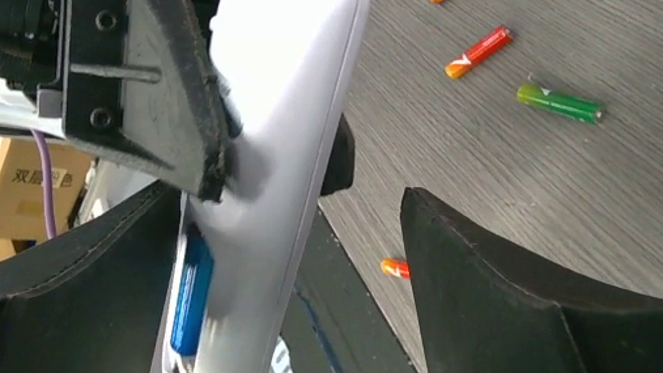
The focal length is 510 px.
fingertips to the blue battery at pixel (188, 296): 4.0 cm
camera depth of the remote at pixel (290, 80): 10.0 cm
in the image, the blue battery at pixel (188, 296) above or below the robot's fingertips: below
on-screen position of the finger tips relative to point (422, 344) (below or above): above
